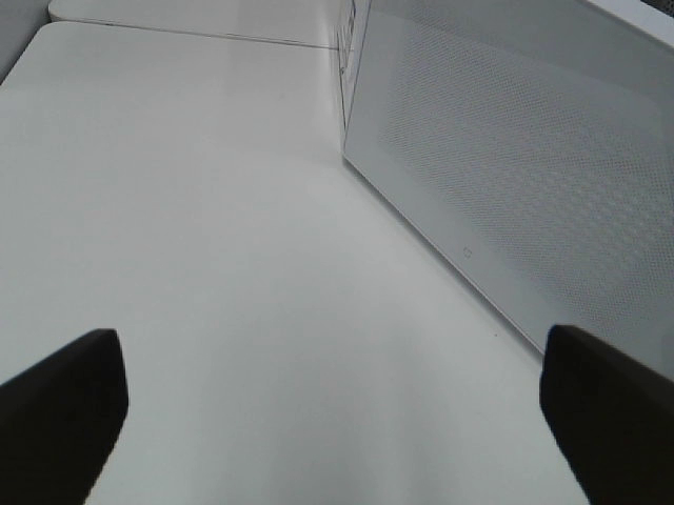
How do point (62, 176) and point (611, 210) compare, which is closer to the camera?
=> point (611, 210)
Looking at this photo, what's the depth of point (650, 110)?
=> 265 mm
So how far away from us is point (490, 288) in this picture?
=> 410 mm
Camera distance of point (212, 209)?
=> 453 mm
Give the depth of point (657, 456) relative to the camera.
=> 83 mm
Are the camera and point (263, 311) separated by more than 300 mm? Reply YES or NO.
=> YES
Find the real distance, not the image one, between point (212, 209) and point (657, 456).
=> 406 mm
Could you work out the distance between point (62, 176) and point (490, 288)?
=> 378 mm
